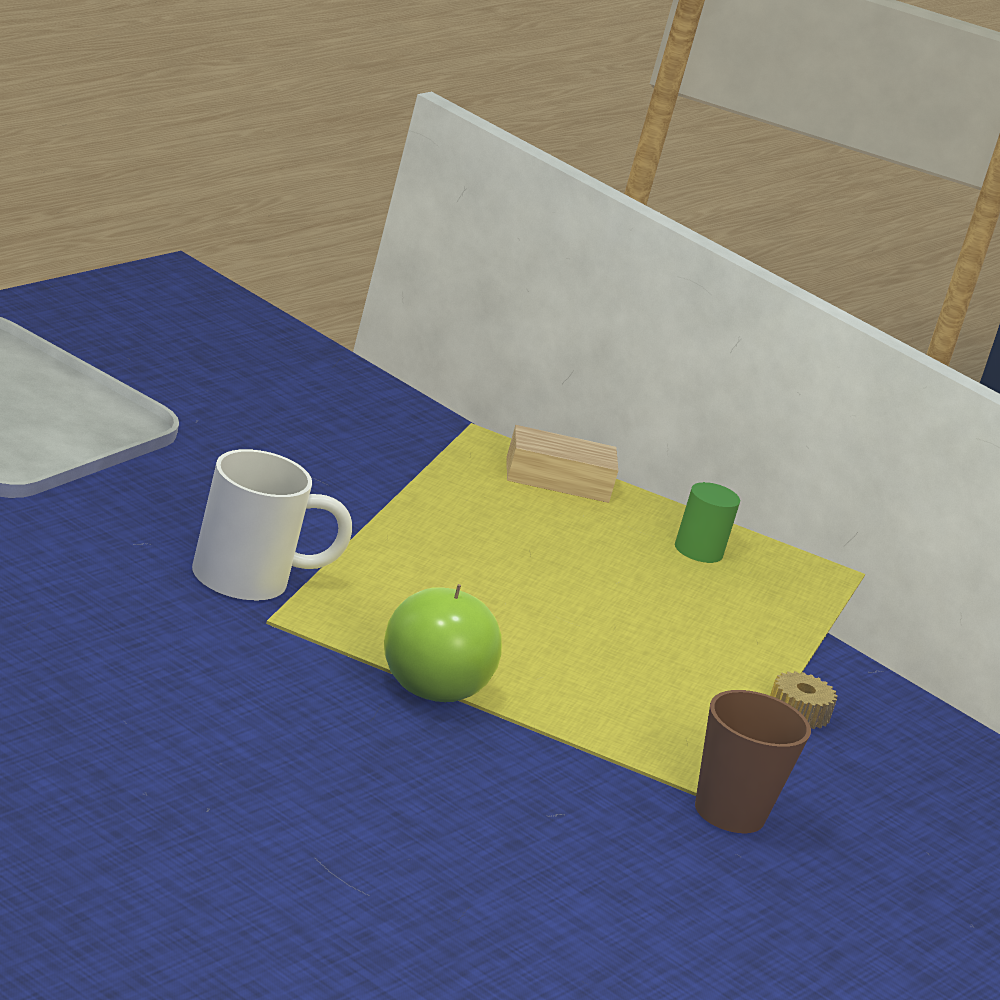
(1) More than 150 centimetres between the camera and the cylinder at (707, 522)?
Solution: Yep
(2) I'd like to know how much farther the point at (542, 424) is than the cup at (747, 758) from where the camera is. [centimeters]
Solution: The point at (542, 424) is 85 centimetres farther back.
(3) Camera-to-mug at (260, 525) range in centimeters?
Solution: Close to 243 centimetres.
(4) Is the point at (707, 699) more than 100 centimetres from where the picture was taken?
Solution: Yep
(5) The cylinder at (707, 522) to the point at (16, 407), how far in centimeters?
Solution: The distance is about 53 centimetres.
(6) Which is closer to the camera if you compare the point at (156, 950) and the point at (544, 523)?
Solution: It looks like the point at (156, 950) is nearer.
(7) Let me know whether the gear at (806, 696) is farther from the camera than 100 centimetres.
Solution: Yep
